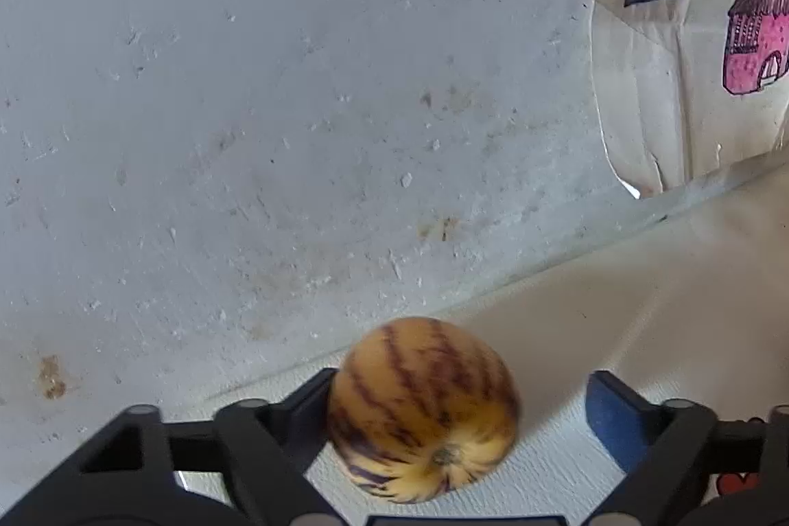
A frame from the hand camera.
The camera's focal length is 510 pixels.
Width across the striped melon, please.
4.7 centimeters
What is the depth value of the striped melon?
11.7 centimeters
